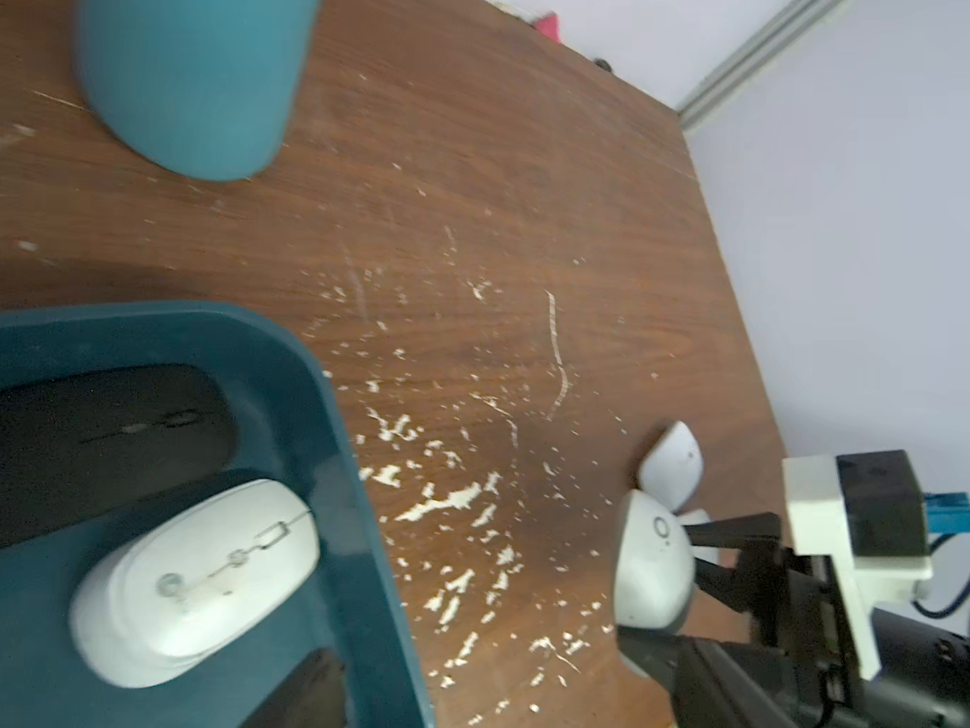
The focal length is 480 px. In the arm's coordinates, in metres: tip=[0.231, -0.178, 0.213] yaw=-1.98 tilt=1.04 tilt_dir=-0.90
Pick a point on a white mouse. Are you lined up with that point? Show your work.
White mouse: at (194, 580)
Going straight down, the gripper lands at: (257, 637)
Gap right in the image ~ -0.037 m
Gap up in the image ~ 0.022 m
Image right, in the arm's axes = (cos(yaw), sin(yaw)) = (cos(-1.98), sin(-1.98)) = (-0.398, -0.917)
Image up, in the arm's axes = (-sin(yaw), cos(yaw)) = (0.917, -0.398)
Move = gap right * image right + gap up * image up = -0.037 * (-0.398, -0.917) + 0.022 * (0.917, -0.398) = (0.035, 0.025) m
New position = tip + move = (0.231, -0.178) + (0.035, 0.025) = (0.266, -0.153) m
Length of the move = sqrt(0.035**2 + 0.025**2) = 0.043 m
Lined up (within 0.02 m)? 0.043 >= 0.02, so no
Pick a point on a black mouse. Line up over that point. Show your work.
Black mouse: at (62, 453)
Going straight down, the gripper lands at: (257, 637)
Gap right in the image ~ -0.090 m
Gap up in the image ~ 0.065 m
Image right, in the arm's axes = (cos(yaw), sin(yaw)) = (cos(-1.98), sin(-1.98)) = (-0.398, -0.917)
Image up, in the arm's axes = (-sin(yaw), cos(yaw)) = (0.917, -0.398)
Move = gap right * image right + gap up * image up = -0.090 * (-0.398, -0.917) + 0.065 * (0.917, -0.398) = (0.095, 0.057) m
New position = tip + move = (0.231, -0.178) + (0.095, 0.057) = (0.326, -0.121) m
Length of the move = sqrt(0.095**2 + 0.057**2) = 0.111 m
Lined up before moving (within 0.02 m)? 0.111 >= 0.02, so no
